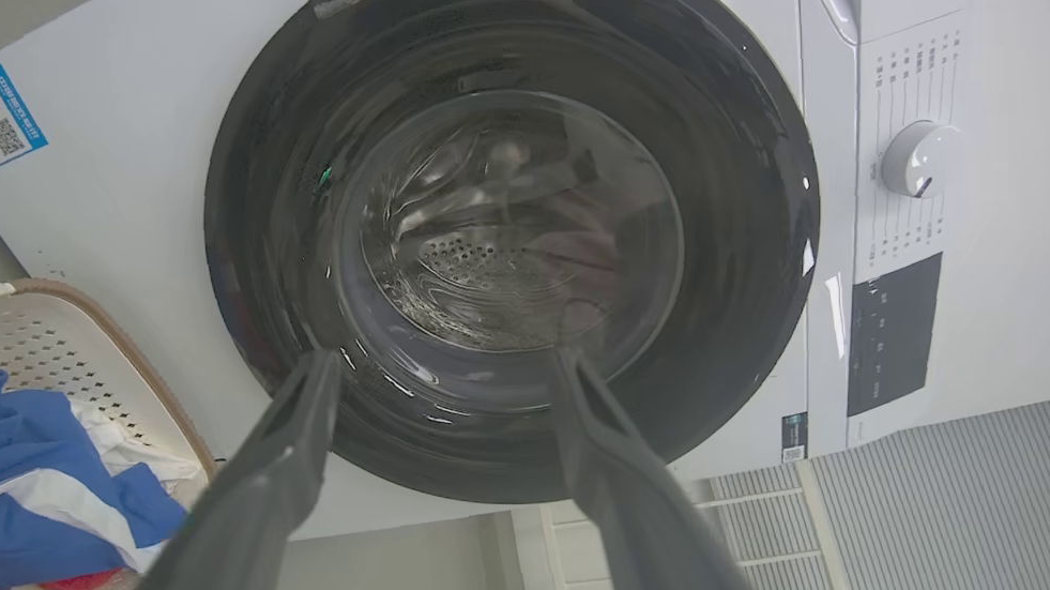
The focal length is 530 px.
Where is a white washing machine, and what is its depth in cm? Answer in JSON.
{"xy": [90, 155], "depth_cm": 44.4}
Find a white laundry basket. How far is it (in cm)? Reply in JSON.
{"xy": [24, 327], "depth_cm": 44.1}
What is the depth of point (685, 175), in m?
0.41
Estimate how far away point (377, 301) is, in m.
0.53
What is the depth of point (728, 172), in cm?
38.7
